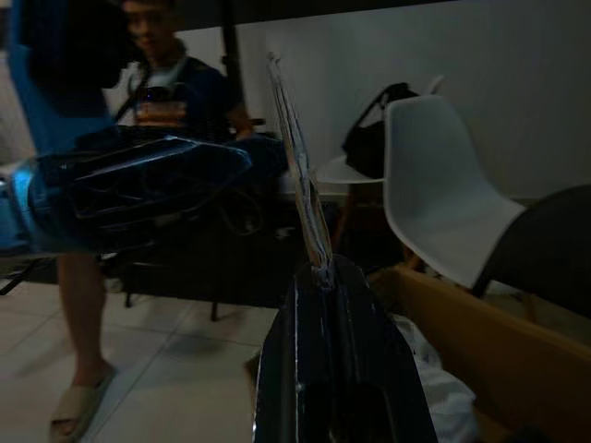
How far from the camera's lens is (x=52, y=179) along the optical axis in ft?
0.494

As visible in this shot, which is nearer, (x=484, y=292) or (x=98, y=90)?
(x=98, y=90)

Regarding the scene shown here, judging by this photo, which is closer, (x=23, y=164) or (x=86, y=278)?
(x=23, y=164)

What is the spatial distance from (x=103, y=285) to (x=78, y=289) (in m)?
0.077

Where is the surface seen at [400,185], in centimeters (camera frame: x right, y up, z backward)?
(29.0, 7.9, -103.7)

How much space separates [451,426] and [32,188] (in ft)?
1.598

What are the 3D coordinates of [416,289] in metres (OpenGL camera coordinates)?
(0.191, -0.119, -0.590)

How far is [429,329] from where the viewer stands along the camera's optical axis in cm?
58.8

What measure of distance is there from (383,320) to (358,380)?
0.016 m

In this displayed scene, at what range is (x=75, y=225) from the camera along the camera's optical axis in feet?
0.501

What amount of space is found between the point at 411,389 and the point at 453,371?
59.2 cm

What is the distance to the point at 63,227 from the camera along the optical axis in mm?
153

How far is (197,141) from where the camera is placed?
14.0 centimetres

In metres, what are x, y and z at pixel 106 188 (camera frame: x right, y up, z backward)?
(-0.074, 0.010, -0.147)

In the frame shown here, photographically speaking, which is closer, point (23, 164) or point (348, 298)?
point (348, 298)

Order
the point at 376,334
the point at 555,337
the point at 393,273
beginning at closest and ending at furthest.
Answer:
the point at 376,334 → the point at 555,337 → the point at 393,273

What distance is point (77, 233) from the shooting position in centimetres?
15.4

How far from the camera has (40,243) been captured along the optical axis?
0.533 ft

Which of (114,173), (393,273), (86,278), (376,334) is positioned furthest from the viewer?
(86,278)

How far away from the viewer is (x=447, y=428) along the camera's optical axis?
0.442m

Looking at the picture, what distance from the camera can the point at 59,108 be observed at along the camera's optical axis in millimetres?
174

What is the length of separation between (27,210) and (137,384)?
1137 mm

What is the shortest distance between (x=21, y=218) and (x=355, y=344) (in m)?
0.158
